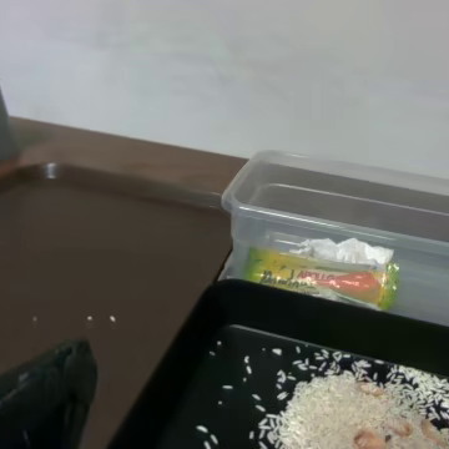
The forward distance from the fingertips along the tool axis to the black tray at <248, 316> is 190 mm.
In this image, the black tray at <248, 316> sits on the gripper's left.
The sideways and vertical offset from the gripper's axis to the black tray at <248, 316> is 31 mm to the left and 130 mm down.
